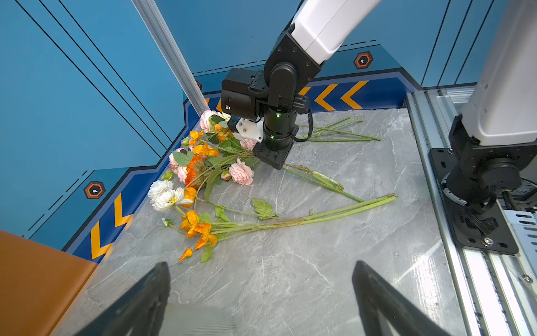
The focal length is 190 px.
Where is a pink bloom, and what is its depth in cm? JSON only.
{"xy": [241, 173], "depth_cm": 47.0}
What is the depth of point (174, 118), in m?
0.709
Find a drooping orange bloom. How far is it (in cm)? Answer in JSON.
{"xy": [202, 149], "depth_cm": 52.8}
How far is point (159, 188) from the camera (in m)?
0.437
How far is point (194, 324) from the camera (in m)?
0.336
